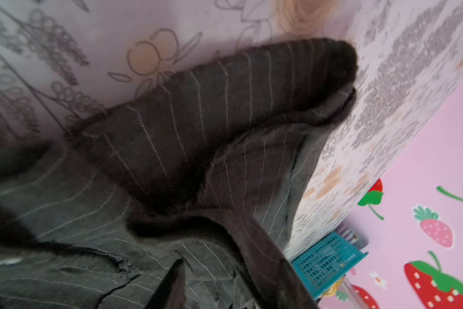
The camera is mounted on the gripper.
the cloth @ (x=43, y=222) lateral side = Left
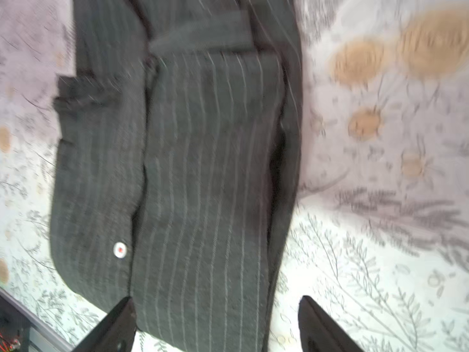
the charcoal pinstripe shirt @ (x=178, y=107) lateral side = Left
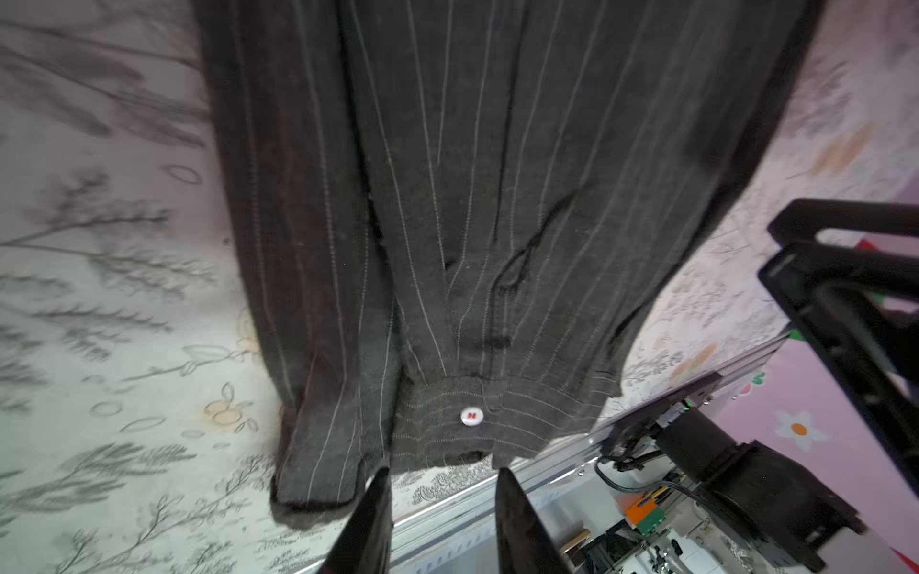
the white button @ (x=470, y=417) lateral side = Right
